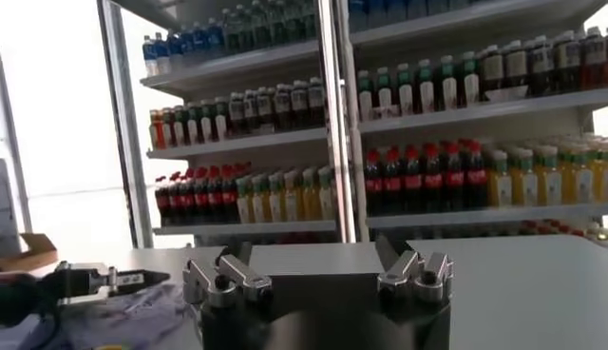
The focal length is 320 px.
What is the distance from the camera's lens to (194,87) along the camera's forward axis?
1641 mm

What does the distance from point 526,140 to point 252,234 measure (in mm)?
1299

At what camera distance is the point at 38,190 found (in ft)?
8.517

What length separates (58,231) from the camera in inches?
101.62

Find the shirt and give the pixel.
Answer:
(123, 319)

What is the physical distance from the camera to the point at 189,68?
1.425 m

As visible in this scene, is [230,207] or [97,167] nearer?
[230,207]

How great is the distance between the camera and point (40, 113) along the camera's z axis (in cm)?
249.0

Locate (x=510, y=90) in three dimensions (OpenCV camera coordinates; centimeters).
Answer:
(68.9, -29.7, 105.9)

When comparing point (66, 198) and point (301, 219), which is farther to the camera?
point (66, 198)

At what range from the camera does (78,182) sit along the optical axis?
2.456 metres

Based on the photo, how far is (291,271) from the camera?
0.580 meters

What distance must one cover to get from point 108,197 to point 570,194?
2.731 metres

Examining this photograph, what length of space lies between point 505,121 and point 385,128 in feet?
1.965

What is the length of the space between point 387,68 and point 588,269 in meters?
0.901

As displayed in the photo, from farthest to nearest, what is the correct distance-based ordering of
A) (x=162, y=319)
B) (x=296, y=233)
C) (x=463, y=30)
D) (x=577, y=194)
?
(x=296, y=233)
(x=463, y=30)
(x=577, y=194)
(x=162, y=319)

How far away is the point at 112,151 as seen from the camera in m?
2.318

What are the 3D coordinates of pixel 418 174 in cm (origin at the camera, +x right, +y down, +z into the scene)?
(39.9, -1.5, 113.0)
